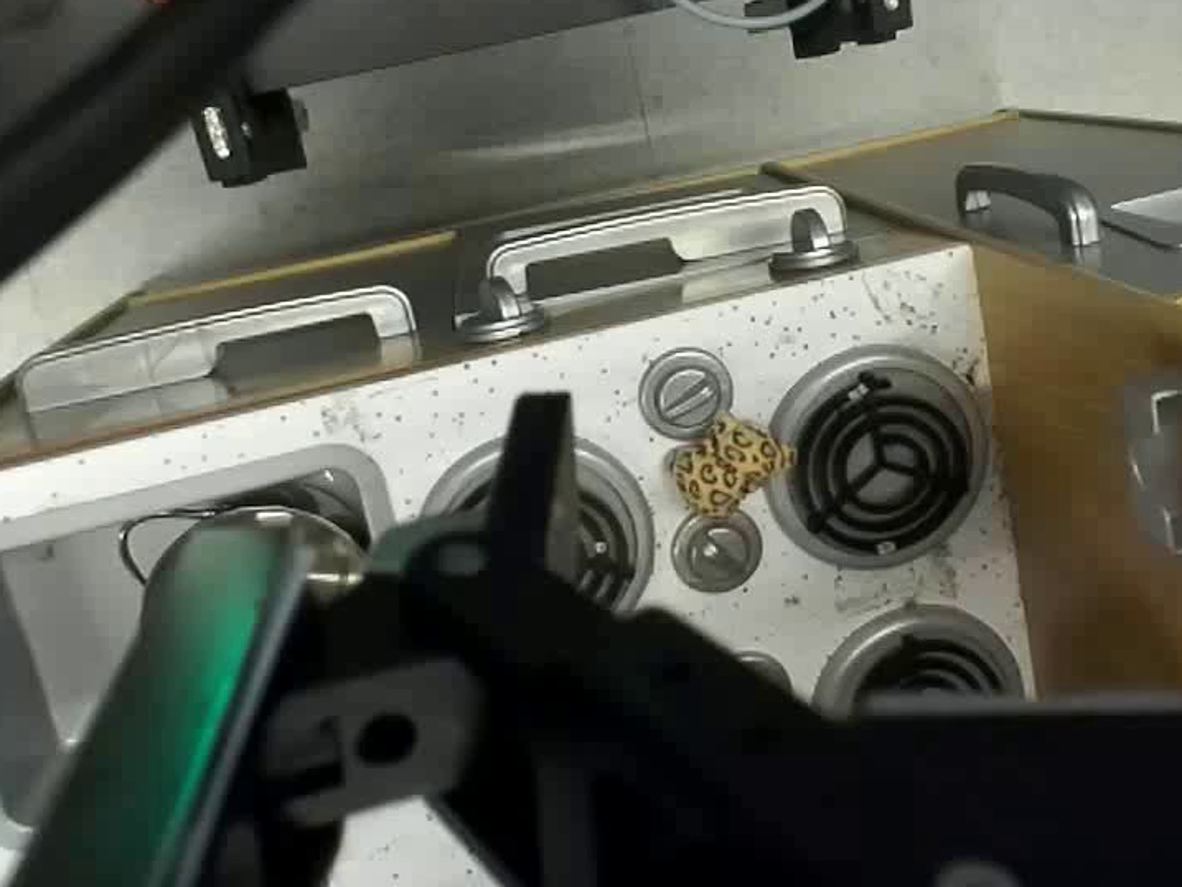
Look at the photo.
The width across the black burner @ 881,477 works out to 0.10 meters.
